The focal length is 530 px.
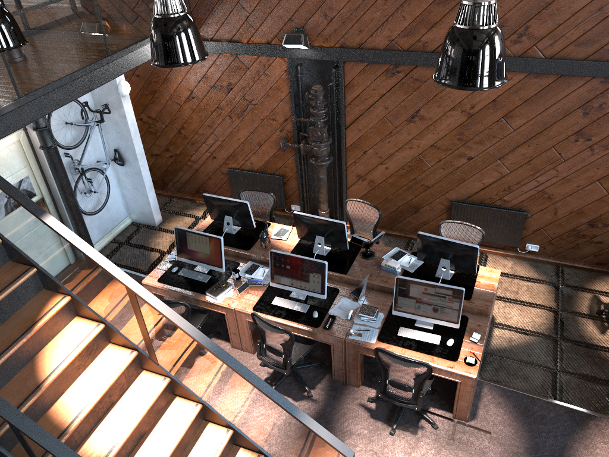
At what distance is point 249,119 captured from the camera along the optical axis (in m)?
8.21

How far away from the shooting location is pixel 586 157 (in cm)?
659

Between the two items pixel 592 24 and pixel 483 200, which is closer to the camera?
pixel 592 24

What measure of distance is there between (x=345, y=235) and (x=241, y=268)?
140 cm

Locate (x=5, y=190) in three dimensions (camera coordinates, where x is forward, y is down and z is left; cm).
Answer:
(370, -27, 210)

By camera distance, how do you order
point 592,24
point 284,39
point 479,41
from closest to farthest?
1. point 479,41
2. point 592,24
3. point 284,39

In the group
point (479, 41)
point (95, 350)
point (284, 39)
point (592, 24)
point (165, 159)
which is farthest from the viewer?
point (165, 159)

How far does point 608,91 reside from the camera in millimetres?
6085

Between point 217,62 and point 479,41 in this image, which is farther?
point 217,62

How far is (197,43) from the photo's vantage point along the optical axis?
3911mm

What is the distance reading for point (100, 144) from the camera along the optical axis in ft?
27.0

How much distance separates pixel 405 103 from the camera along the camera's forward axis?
23.3 feet

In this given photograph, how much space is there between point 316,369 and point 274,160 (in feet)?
11.8

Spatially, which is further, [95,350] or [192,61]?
[95,350]

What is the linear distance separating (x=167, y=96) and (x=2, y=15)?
4.10 m

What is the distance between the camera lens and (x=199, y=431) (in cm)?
441

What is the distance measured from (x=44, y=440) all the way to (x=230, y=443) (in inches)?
71.2

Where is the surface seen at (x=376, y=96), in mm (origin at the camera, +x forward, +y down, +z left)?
(7198, -1798, -986)

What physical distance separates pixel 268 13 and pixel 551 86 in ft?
12.3

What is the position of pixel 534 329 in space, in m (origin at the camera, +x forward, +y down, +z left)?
(6.57, 1.26, -2.86)

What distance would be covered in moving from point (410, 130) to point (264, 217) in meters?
2.45

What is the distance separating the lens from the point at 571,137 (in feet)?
21.4

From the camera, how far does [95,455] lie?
3.79 meters
